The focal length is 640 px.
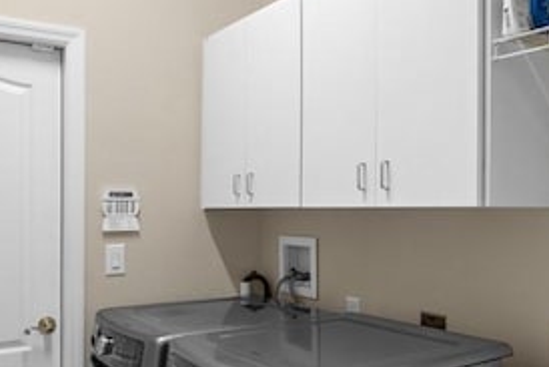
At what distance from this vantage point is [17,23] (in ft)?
8.23

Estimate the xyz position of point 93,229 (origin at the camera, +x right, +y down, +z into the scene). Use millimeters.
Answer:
(-725, 191, 2629)

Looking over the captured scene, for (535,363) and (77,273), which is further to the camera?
(77,273)

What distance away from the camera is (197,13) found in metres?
2.93

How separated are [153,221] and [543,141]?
1.69m

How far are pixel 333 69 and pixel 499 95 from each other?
0.61 metres

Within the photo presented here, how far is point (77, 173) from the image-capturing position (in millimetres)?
2595

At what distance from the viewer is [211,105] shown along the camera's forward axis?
9.01 feet

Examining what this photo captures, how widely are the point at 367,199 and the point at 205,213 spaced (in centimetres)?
120

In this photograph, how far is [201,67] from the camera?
9.58 feet

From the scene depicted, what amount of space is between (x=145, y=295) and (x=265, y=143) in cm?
89

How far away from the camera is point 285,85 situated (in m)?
2.24

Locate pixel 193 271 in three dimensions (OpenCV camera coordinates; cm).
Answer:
(-36, 40, 286)

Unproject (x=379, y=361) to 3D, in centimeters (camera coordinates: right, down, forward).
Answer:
(27, 45, 157)

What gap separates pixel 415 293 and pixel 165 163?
124 cm

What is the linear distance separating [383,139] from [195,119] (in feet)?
4.25

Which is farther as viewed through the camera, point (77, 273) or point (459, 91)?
point (77, 273)

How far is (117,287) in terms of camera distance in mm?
2667

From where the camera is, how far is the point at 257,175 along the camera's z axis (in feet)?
7.89

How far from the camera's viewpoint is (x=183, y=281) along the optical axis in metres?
2.83

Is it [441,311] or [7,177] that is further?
[7,177]

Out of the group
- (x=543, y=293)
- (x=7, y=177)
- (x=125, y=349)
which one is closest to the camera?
(x=543, y=293)

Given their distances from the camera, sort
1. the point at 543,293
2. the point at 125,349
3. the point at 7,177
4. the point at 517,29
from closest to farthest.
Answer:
the point at 517,29 → the point at 543,293 → the point at 125,349 → the point at 7,177
